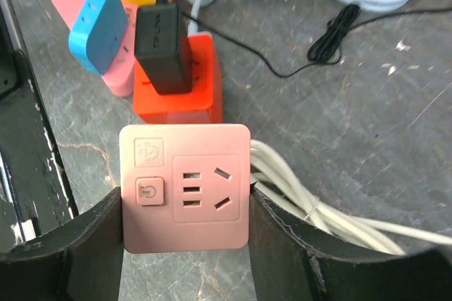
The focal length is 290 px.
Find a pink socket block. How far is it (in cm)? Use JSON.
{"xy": [183, 159], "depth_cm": 12.6}
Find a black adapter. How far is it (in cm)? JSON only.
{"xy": [162, 48], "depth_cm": 15.8}
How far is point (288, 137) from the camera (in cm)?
26.6
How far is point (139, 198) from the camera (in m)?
0.124
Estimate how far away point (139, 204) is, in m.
0.125
